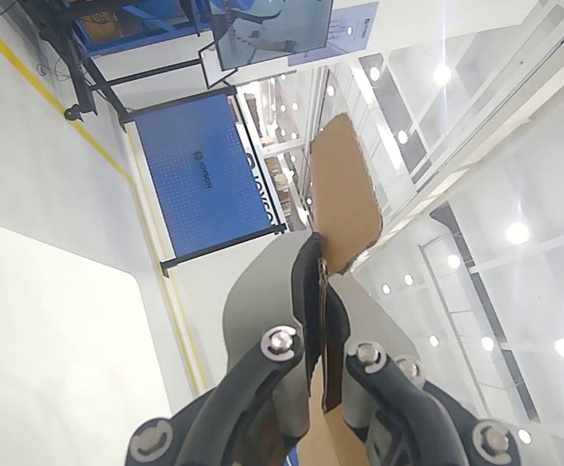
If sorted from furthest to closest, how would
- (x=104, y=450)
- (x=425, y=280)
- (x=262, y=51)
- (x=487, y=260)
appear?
(x=425, y=280)
(x=487, y=260)
(x=262, y=51)
(x=104, y=450)

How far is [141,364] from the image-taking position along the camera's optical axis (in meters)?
0.62

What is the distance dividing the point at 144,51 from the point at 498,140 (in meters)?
4.06

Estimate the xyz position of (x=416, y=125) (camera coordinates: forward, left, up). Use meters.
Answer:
(4.975, -1.945, 1.561)

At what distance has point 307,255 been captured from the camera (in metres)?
0.12

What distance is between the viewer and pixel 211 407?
72 millimetres

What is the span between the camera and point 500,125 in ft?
12.79

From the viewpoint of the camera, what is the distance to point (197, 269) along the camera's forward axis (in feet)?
10.76

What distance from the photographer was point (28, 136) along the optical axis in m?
1.77

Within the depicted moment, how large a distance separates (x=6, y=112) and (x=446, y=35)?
3823 millimetres

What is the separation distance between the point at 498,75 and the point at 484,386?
178.85 inches

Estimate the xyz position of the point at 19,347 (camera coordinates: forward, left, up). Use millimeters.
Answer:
(349, 255, -111)

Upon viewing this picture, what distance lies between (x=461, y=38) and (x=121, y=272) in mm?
4800

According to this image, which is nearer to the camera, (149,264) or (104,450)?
(104,450)

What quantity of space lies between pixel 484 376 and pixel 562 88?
4217mm

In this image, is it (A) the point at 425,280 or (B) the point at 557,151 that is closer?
(B) the point at 557,151

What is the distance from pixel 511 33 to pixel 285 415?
4.93m

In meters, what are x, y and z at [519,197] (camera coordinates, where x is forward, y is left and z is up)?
(4.312, -3.152, 0.492)

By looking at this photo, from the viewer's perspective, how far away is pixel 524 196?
4.25 metres

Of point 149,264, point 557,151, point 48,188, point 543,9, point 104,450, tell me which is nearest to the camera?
point 104,450

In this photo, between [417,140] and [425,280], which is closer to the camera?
[417,140]

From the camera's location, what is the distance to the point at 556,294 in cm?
397.8

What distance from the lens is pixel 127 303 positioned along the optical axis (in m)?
0.65
